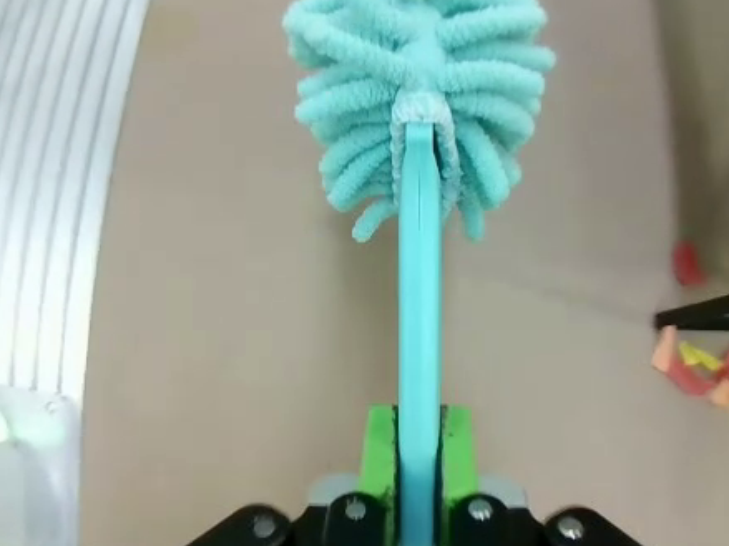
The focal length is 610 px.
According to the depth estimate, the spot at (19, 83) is 606 millimeters from the camera.
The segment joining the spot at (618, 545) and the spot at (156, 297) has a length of 379 millimeters.
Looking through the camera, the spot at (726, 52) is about 378 millimeters away.
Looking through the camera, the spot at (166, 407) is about 401 millimeters away.
